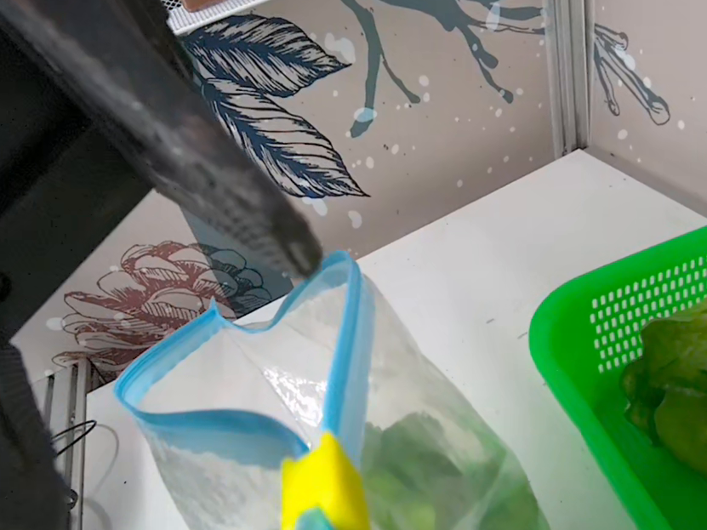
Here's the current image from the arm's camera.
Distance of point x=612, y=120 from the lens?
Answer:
Its depth is about 76.5 cm.
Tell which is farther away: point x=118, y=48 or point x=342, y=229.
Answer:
Point x=342, y=229 sits farther back.
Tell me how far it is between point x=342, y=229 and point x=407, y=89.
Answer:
About 19.3 cm apart.
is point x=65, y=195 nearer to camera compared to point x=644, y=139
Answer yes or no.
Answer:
Yes.
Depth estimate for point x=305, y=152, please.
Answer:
73.7 cm or so.
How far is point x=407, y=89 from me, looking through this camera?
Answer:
It's about 74.3 cm away.
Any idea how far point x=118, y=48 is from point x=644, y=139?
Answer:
Straight line: 77.5 cm.
